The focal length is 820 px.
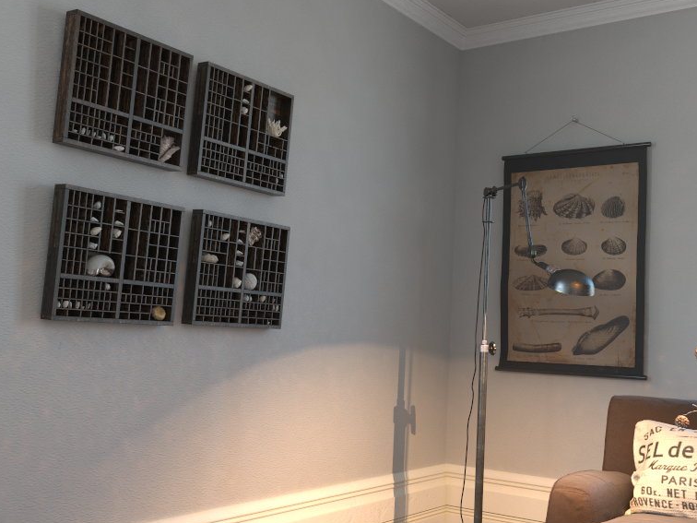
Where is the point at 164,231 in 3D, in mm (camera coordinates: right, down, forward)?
(-631, -101, 2851)

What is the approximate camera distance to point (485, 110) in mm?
4474

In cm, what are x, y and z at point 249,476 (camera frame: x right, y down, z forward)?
(-39, 84, 322)

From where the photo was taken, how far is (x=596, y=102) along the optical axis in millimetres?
4080

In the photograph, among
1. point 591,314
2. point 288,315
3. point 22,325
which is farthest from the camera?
point 591,314

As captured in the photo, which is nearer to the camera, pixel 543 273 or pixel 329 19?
pixel 329 19

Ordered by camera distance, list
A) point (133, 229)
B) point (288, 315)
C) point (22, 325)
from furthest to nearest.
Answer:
point (288, 315) → point (133, 229) → point (22, 325)

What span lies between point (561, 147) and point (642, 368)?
1.20 meters

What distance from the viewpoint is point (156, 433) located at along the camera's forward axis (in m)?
2.87

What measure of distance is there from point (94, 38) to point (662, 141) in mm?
2613

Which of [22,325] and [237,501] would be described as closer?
[22,325]

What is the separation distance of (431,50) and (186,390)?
234 cm

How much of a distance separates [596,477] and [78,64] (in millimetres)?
2251

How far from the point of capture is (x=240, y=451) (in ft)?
10.5

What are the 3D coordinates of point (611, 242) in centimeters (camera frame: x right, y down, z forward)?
(128, -9, 392)

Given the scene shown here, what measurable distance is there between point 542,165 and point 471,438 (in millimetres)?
1486

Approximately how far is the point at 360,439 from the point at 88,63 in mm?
2060

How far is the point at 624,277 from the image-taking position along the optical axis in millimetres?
3864

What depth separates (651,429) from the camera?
3.06 meters

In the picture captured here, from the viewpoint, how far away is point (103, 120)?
265 centimetres

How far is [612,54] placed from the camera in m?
4.05

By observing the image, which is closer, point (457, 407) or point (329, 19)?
point (329, 19)

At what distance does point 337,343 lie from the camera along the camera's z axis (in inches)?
145
